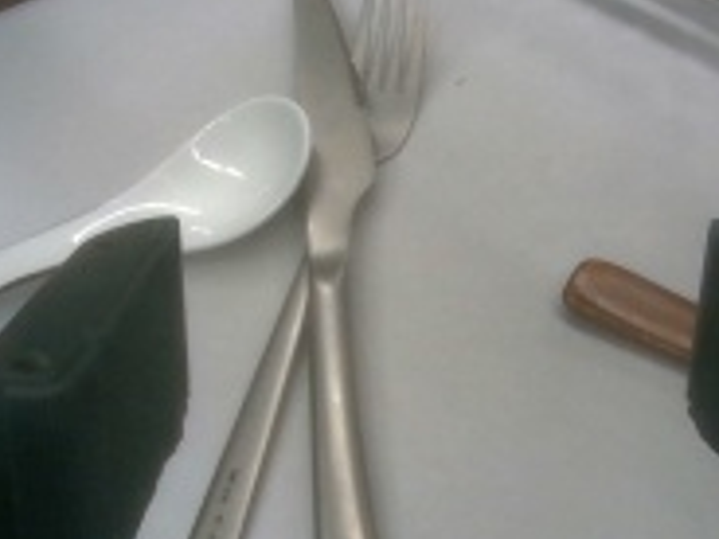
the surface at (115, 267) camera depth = 8.6 cm
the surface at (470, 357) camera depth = 21.7 cm
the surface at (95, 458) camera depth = 7.2 cm
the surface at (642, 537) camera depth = 19.0 cm
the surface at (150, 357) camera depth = 8.6 cm
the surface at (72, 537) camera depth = 7.0 cm
